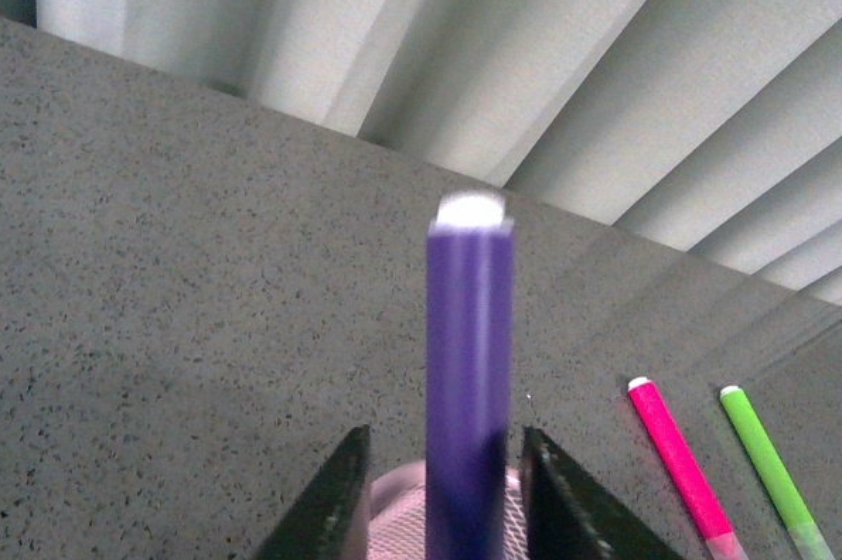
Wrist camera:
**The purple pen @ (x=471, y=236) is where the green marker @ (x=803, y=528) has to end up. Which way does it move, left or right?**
left

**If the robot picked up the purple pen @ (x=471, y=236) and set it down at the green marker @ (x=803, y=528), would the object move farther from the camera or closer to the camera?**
farther

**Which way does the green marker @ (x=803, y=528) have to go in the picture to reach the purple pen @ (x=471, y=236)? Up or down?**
up

